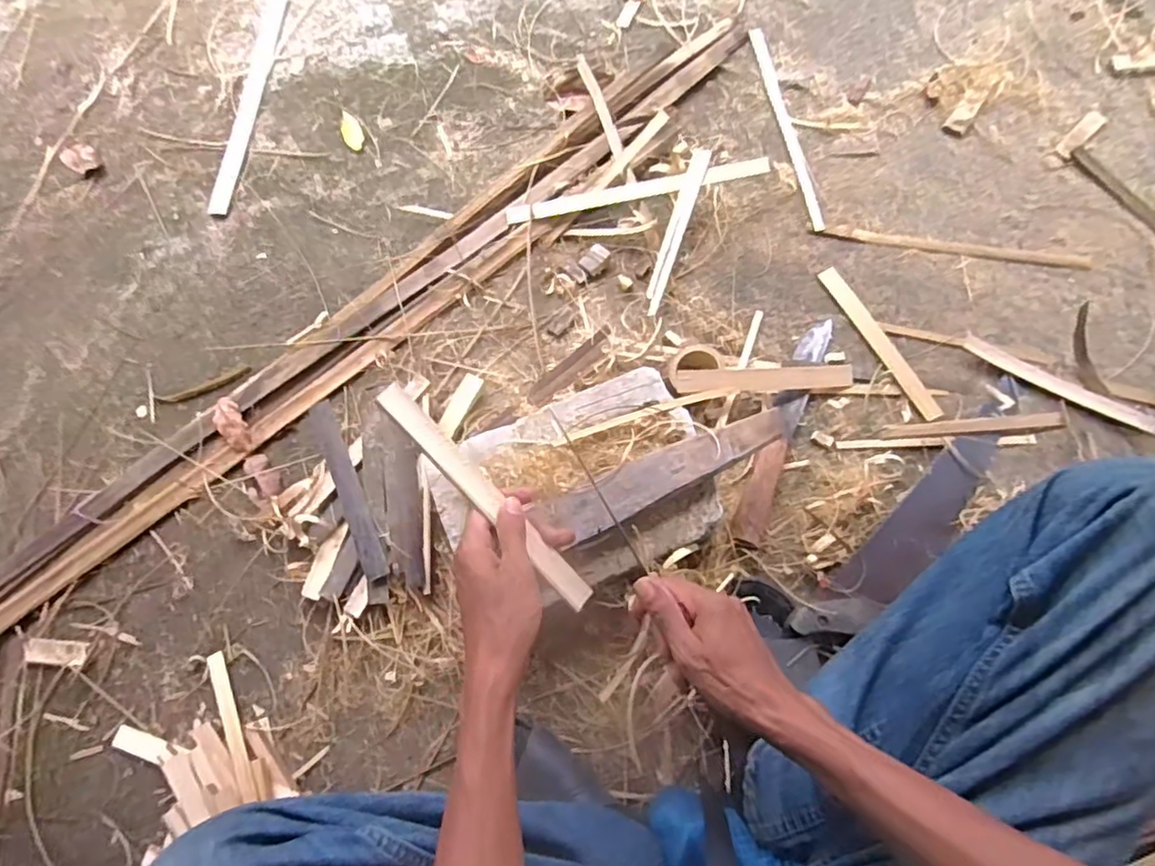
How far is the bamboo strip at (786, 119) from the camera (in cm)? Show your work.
Edges: (753, 27), (821, 231)
Actual size: about 30.2 cm
Size in the image = sqrt((821 - 753)^2 + (231 - 27)^2) = 215 px
Focal length: about 630 px
Depth = focal length * actual size / size in the image = 630 * 30.2 / 215 = 88.5 cm
